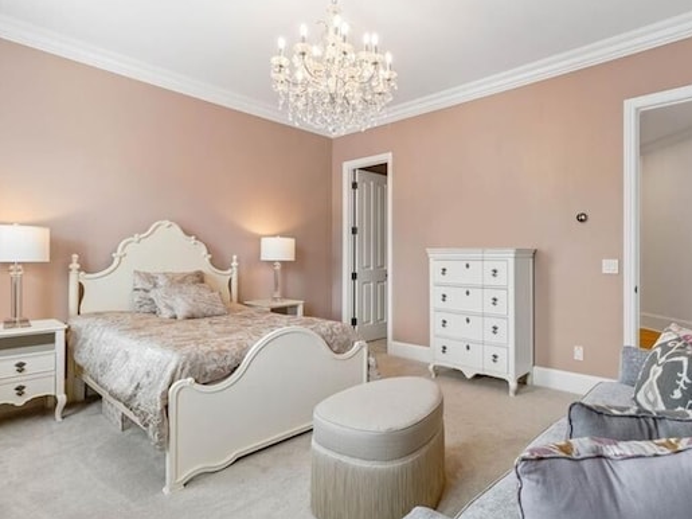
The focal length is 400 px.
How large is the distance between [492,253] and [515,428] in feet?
4.60

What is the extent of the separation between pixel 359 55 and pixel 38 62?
101 inches

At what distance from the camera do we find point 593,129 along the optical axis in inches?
125

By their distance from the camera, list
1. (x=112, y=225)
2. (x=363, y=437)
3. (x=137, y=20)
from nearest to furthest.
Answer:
(x=363, y=437), (x=137, y=20), (x=112, y=225)

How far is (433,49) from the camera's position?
325cm

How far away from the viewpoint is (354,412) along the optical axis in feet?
5.68

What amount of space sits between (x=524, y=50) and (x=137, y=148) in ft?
11.2

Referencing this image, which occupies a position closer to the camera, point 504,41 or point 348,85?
point 348,85

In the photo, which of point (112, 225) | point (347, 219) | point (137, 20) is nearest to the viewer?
point (137, 20)

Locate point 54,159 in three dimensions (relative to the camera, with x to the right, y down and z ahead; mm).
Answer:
(-2248, -772, 3334)

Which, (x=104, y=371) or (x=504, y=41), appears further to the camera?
(x=504, y=41)

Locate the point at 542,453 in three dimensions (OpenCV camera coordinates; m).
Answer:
(0.36, 0.35, 0.70)

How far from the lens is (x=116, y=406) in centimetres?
268

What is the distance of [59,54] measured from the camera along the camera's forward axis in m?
3.35

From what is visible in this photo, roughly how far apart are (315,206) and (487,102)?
2.34 metres

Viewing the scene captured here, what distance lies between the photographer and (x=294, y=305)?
4.42m

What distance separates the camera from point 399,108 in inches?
176

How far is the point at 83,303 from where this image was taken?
3.37 m

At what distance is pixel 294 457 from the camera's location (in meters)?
2.29

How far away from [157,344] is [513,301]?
2.60 metres

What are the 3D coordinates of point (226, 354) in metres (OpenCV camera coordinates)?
(-0.64, 0.51, 2.22)

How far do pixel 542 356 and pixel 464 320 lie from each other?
29.9 inches

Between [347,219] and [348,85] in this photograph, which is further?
[347,219]
